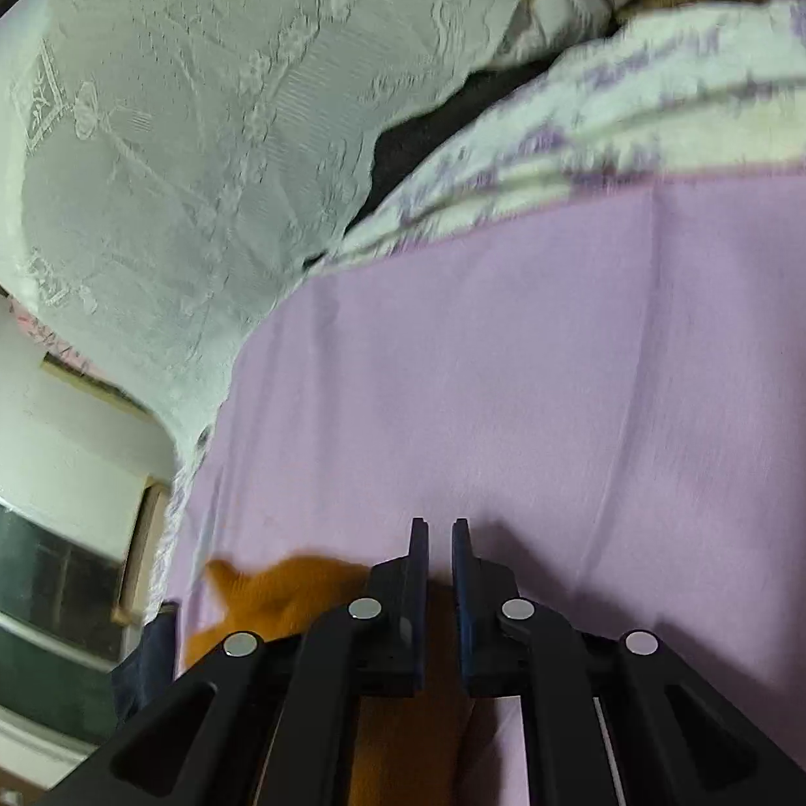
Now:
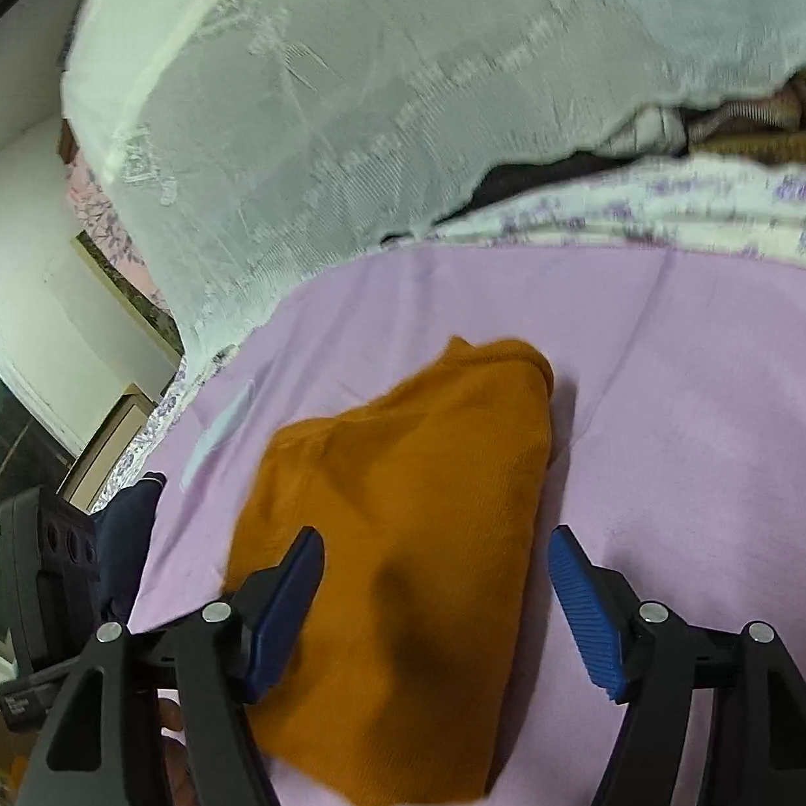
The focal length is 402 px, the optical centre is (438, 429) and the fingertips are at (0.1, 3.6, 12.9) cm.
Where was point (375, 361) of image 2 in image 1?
[292, 471]
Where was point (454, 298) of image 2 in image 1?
[358, 355]
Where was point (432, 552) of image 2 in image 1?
out of view
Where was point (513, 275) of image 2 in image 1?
[419, 298]
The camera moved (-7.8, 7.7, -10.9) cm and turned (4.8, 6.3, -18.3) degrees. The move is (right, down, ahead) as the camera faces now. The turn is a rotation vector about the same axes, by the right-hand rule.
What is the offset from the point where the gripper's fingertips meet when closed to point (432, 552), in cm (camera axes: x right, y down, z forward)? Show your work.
Match in image 1: out of view, so can't triangulate
Depth by eye ~ 14.6 cm
Right of the camera = (x - centre x) * depth / focal length = (432 - 438) * 14.6 / 402 = -0.2 cm
Down from the camera = (y - centre y) * depth / focal length = (552 - 429) * 14.6 / 402 = 4.5 cm
From the fingertips = (right, down, depth) - fingertips = (-0.2, 4.5, 14.6) - (0.1, 3.6, 12.9) = (-0.3, 0.9, 1.7) cm
Is that point where the fingertips would close? maybe
